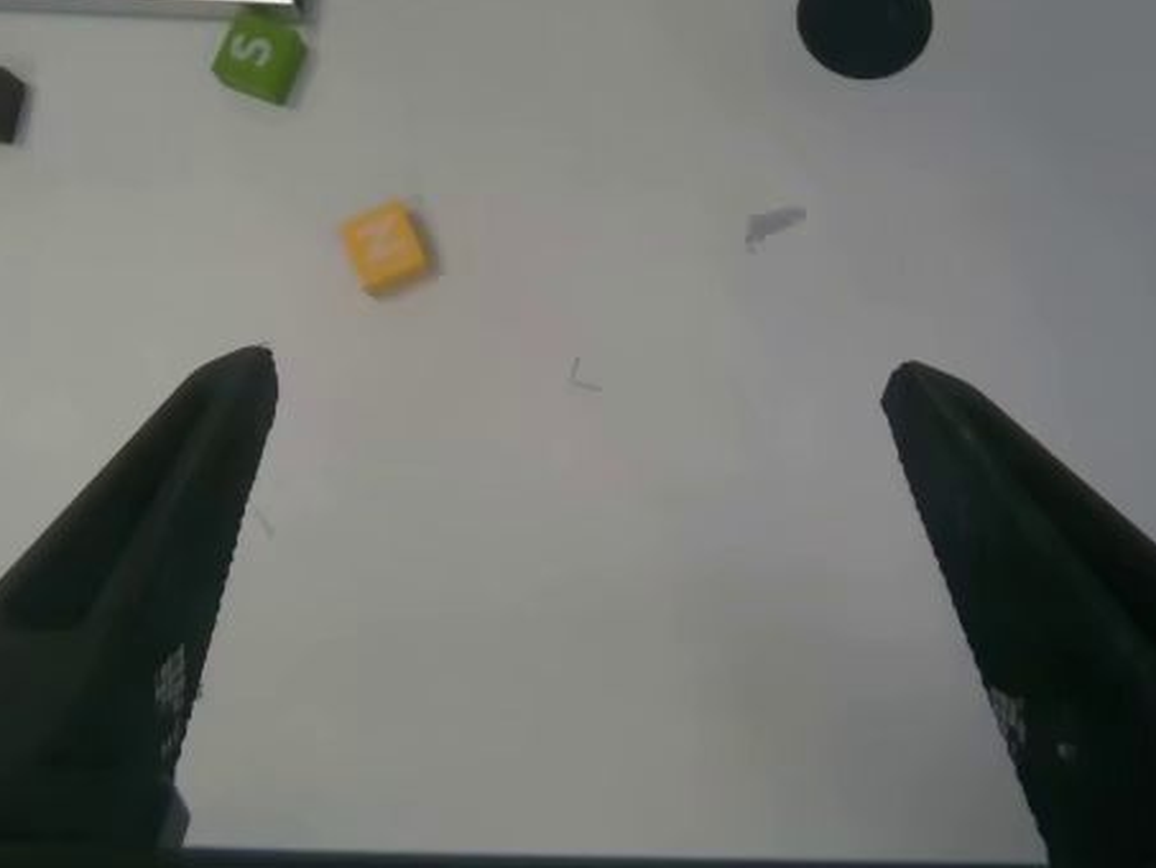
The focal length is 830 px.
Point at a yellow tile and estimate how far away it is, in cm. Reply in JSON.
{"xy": [381, 241], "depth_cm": 34.4}
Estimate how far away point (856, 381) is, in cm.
34.7
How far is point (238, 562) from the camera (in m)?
0.35
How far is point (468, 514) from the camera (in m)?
0.35
